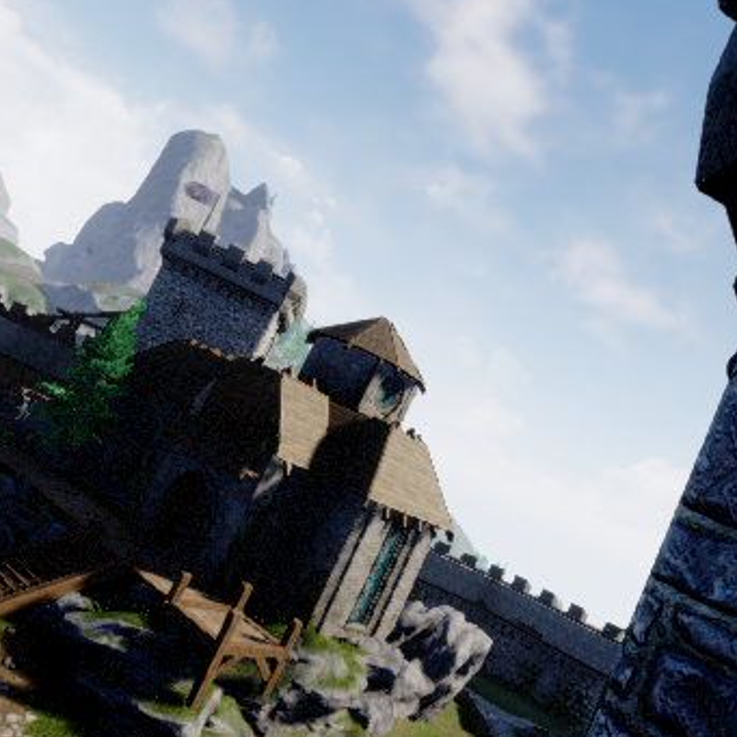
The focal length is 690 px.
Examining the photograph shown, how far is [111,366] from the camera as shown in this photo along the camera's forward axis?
122 feet

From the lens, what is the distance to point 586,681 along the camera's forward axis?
174 feet

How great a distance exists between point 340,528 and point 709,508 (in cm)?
2573

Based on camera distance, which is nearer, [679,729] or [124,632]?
[679,729]

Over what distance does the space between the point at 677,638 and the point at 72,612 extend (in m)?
24.2

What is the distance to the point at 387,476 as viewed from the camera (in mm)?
29057

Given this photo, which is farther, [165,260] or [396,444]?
[165,260]

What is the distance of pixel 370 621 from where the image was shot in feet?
99.0

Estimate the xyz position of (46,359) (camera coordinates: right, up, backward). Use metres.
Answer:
(-25.50, 0.44, -58.25)

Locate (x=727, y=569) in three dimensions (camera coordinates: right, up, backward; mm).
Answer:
(1750, -983, -3168)

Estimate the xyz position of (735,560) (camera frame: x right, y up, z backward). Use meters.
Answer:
(1.79, -0.94, -3.16)

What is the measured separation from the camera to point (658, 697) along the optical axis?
315 centimetres

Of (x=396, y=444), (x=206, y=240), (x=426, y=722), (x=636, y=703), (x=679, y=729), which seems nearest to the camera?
(x=679, y=729)

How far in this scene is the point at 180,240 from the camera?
190 ft

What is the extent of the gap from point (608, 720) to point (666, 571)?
31.7 inches

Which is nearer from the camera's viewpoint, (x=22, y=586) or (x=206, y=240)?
(x=22, y=586)

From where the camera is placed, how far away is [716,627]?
3.10 m

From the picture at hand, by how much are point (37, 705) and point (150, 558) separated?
7.67 metres

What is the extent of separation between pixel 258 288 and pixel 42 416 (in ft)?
81.3

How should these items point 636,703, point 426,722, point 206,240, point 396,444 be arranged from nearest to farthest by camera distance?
point 636,703
point 396,444
point 426,722
point 206,240

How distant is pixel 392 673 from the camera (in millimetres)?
27938

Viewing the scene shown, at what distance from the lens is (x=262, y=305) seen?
192 ft

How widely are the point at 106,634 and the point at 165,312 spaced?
125 ft
